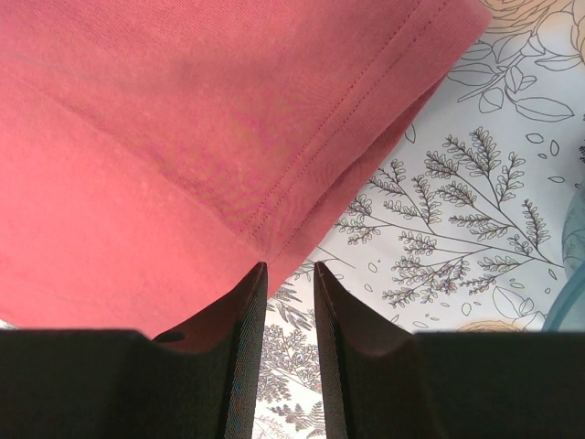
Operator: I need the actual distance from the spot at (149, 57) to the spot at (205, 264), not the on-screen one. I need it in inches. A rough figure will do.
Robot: 5
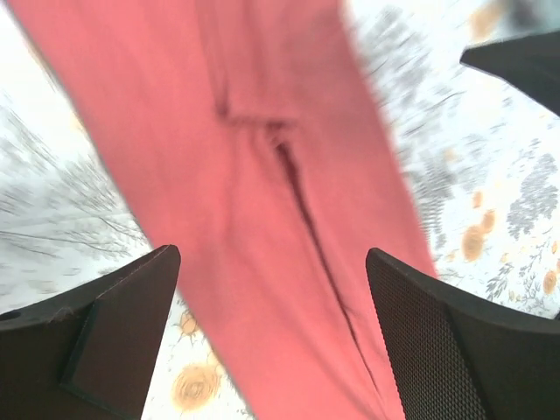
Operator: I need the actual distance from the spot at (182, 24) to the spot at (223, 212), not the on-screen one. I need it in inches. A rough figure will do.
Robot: 5
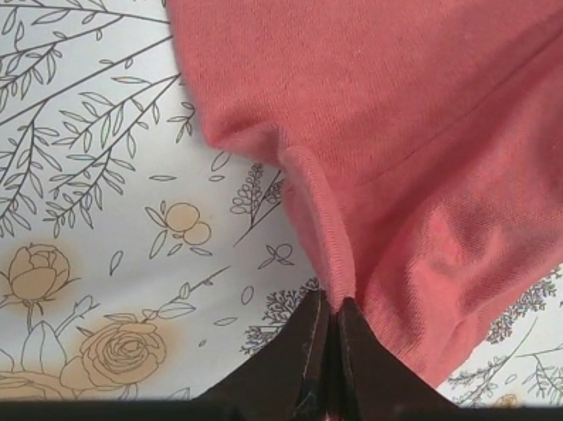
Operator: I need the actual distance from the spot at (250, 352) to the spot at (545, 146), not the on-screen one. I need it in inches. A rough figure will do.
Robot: 5
